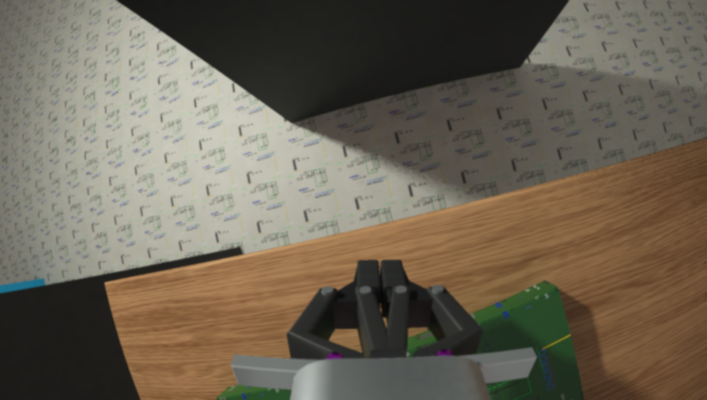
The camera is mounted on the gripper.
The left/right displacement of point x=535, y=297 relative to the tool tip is 10 centimeters right.
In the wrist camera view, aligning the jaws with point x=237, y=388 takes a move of 10 centimeters left and 12 centimeters down.
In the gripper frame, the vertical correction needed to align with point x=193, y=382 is 13 centimeters down.
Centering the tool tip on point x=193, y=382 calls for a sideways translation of 14 centimeters left.
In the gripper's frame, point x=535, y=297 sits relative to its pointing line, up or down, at 3 centimeters down.
